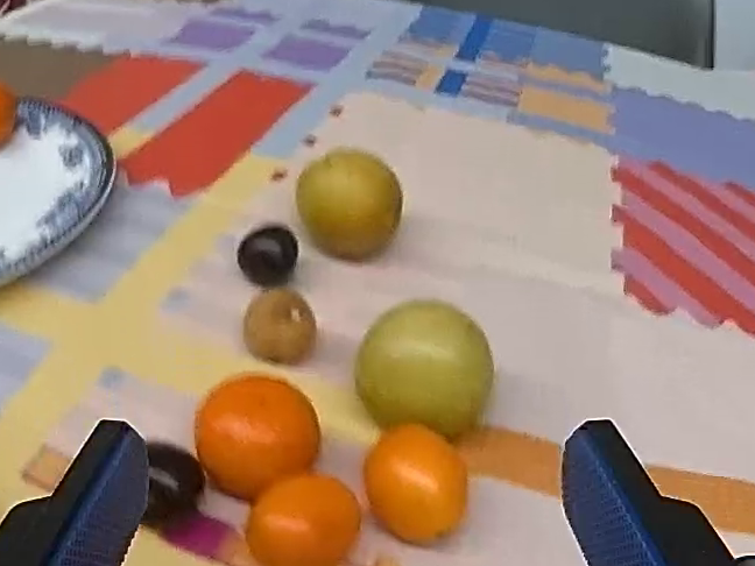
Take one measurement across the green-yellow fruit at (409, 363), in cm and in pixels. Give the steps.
True span ≈ 4.6 cm
Endpoints: (357, 355), (492, 377)
Span in pixels = √((492 - 357)² + (377 - 355)²) = 137 px
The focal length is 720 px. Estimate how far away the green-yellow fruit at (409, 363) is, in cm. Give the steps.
Distance from the camera = focal length · true span / span in pixels = 720 · 4.6 / 137 = 24.2 cm
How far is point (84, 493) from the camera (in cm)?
9.3
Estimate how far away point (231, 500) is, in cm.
22.0
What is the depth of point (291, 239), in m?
0.31
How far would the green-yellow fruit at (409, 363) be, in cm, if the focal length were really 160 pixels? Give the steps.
Distance from the camera = focal length · true span / span in pixels = 160 · 4.6 / 137 = 5.4 cm
